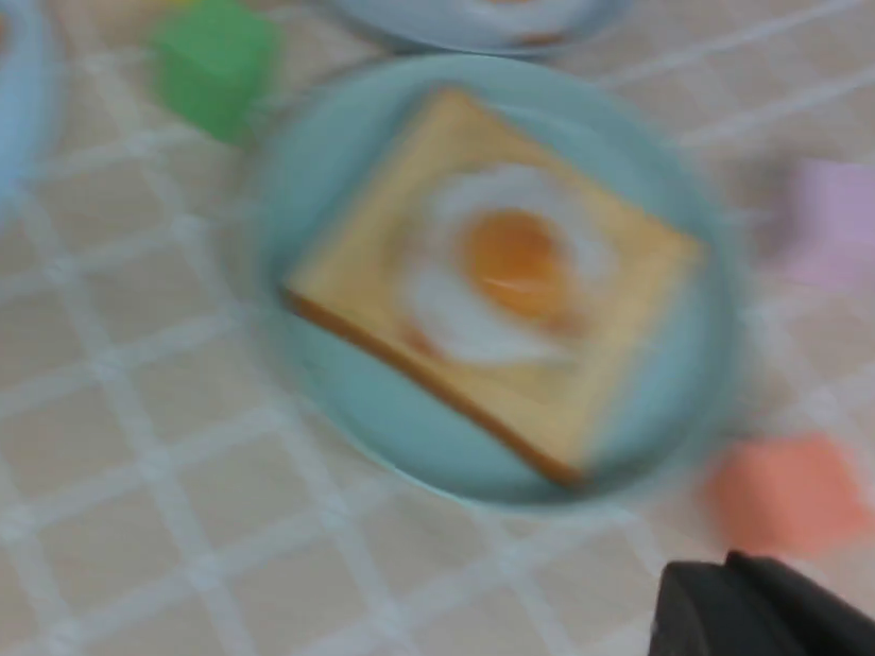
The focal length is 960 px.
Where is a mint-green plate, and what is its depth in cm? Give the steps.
Location: (323, 155)
Edge pixels: (257, 282), (741, 282)
Apparent span = 741 - 257 = 484 px
Physical span ≈ 18.7 cm
Distance from the camera = focal length × physical span / apparent span = 960 × 18.7 / 484 = 37.1 cm
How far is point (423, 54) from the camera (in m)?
0.408
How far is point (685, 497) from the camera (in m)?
0.349
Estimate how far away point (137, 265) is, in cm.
35.4
